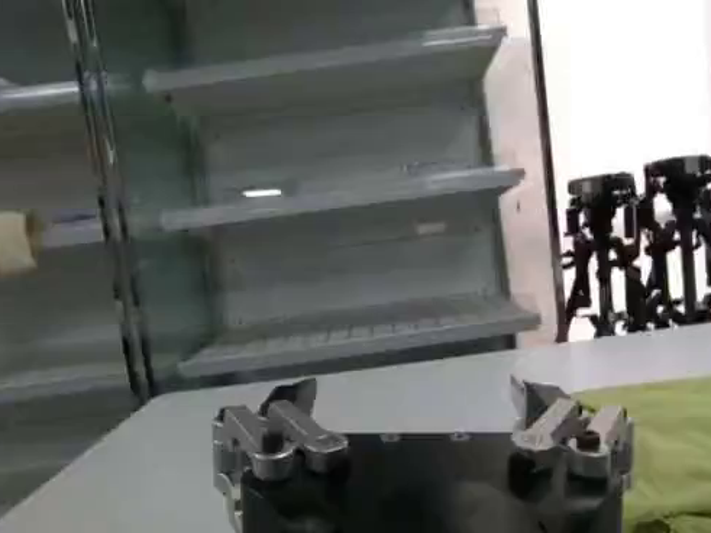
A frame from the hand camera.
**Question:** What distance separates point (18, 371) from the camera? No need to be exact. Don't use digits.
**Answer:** one hundred thirty-seven centimetres

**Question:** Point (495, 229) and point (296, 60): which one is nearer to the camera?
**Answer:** point (296, 60)

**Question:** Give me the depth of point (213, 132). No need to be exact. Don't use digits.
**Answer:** one hundred fifty-three centimetres

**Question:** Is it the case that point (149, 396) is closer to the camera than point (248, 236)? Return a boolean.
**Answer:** true

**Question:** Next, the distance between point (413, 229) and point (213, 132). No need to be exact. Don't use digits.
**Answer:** seventy centimetres

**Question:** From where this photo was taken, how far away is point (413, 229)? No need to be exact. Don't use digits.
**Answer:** one hundred fifty-one centimetres

